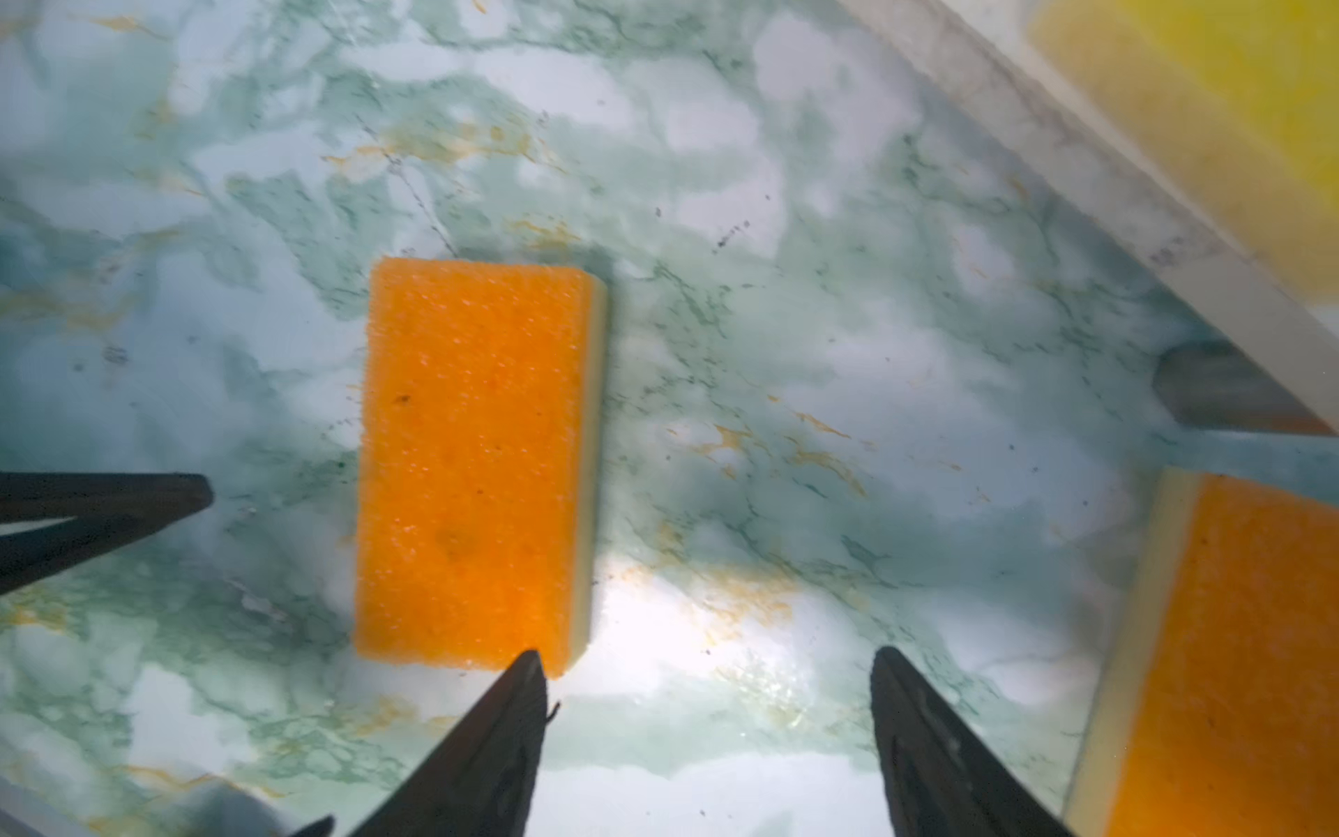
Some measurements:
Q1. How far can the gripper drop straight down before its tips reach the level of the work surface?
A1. 6.2cm

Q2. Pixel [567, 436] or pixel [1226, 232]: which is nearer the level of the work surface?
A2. Pixel [567, 436]

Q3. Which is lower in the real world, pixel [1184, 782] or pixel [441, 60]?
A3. Pixel [441, 60]

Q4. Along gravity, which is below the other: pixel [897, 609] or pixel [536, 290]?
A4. Pixel [897, 609]

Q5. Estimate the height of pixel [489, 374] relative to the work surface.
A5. 1.9cm

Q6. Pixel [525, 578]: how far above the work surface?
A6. 1.9cm

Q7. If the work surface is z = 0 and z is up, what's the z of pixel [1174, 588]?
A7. 1.6cm

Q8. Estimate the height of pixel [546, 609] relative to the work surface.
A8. 2.0cm

